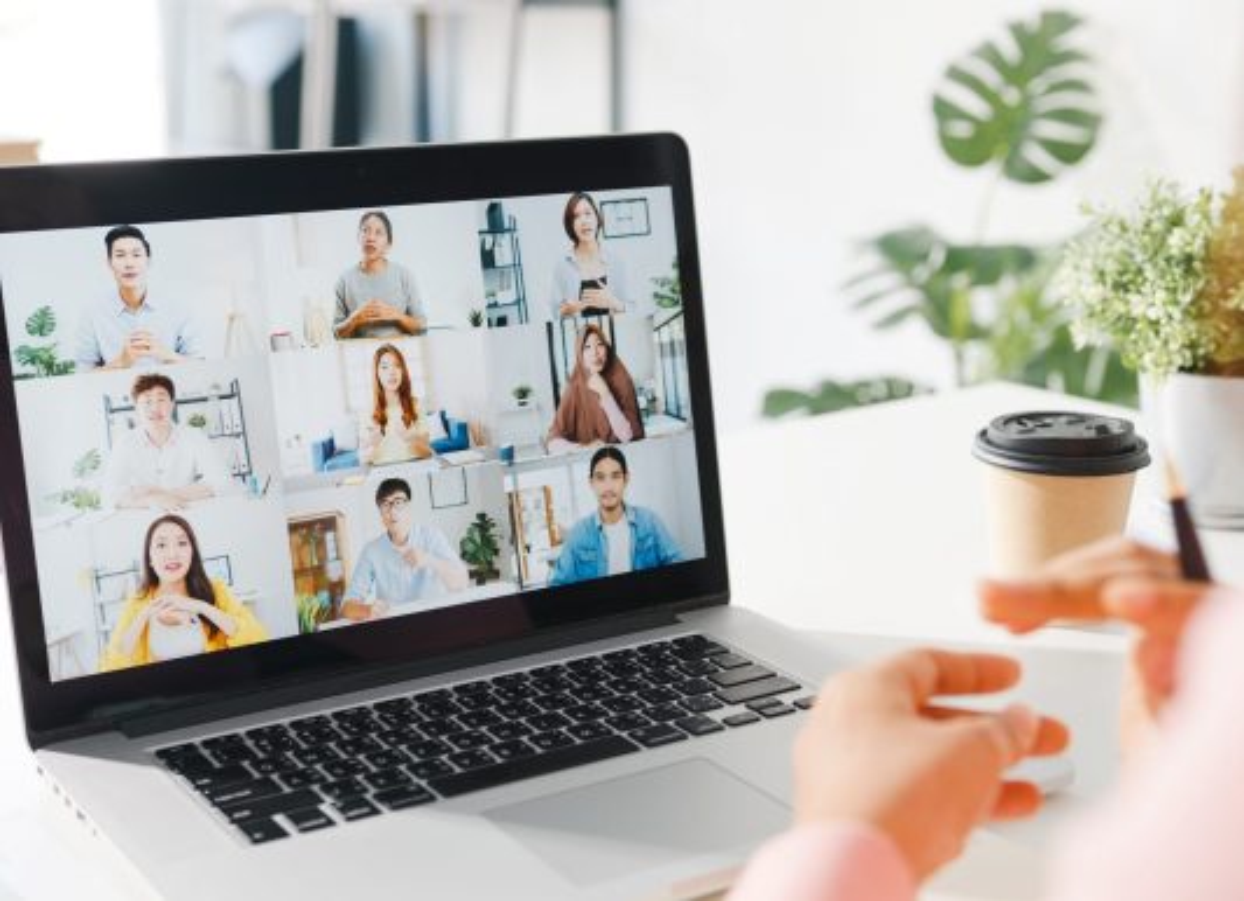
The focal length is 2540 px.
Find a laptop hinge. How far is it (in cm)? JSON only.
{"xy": [383, 673], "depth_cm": 113.8}
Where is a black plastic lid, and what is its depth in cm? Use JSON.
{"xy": [1063, 444], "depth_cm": 124.3}
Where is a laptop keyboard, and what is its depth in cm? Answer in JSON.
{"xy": [477, 734], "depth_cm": 107.3}
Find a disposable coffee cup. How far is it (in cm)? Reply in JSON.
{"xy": [1053, 484], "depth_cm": 124.5}
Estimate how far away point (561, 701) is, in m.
1.105
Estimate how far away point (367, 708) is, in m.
1.100
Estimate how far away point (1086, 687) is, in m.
1.166
